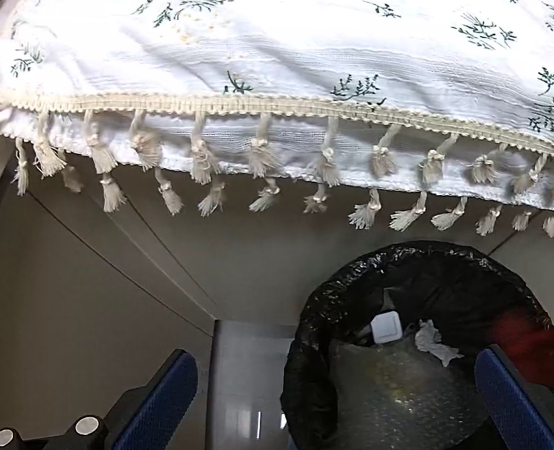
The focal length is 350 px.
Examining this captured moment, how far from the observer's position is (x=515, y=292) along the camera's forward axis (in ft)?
0.954

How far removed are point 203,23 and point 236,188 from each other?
9.9 cm

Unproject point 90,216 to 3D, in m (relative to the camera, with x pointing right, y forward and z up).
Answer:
(-0.194, 0.322, 0.013)

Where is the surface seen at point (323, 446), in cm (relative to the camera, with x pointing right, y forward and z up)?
(3.6, 26.7, -20.0)

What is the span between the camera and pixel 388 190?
7.79 inches

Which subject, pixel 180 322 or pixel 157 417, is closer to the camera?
pixel 157 417

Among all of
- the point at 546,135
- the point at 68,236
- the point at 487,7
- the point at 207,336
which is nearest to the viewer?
the point at 546,135

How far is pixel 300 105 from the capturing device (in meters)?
0.151

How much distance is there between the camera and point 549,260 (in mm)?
336

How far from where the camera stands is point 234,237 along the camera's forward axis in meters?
0.376

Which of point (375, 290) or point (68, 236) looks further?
point (375, 290)

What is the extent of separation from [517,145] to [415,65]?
0.072 metres

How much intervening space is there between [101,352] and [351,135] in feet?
1.144

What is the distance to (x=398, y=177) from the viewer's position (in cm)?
18.7

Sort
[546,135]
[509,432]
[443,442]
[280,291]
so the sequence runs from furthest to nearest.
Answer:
[280,291] → [443,442] → [546,135] → [509,432]

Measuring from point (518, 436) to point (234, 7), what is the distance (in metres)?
0.213

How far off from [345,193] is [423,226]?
139mm

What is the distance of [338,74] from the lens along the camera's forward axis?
0.466 feet

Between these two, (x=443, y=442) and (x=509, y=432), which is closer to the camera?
(x=509, y=432)

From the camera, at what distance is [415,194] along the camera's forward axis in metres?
0.198

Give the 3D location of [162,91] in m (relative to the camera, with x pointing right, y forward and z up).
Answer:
(-0.056, 0.150, 0.063)

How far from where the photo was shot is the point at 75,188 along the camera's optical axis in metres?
0.191

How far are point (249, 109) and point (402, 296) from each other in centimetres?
31.4
